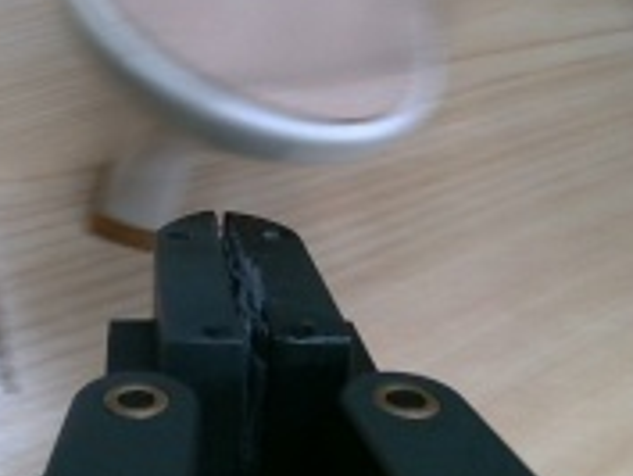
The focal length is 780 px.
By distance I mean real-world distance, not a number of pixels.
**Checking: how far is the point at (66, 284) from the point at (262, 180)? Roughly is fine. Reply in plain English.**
The actual distance between the point at (66, 284) and the point at (262, 180) is close to 2 in.

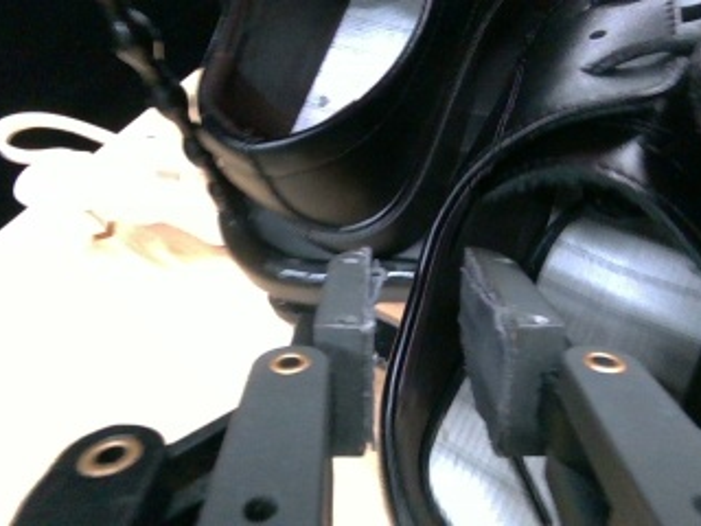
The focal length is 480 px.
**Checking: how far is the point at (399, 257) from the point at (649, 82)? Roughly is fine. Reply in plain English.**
The actual distance between the point at (399, 257) and the point at (649, 82) is close to 5 in.

